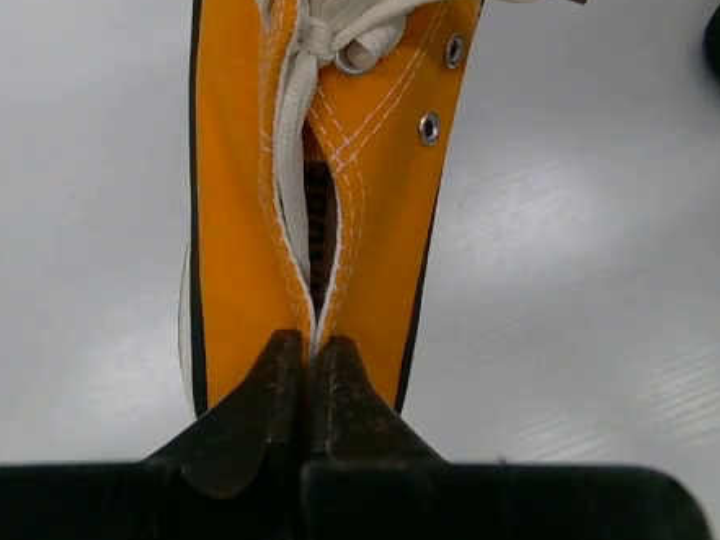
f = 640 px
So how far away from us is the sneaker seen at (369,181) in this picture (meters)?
0.136
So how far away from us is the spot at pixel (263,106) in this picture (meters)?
0.125
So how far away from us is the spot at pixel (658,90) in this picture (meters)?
0.380
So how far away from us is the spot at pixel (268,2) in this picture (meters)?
0.120
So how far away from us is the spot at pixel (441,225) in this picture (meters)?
0.371
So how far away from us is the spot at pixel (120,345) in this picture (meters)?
0.363
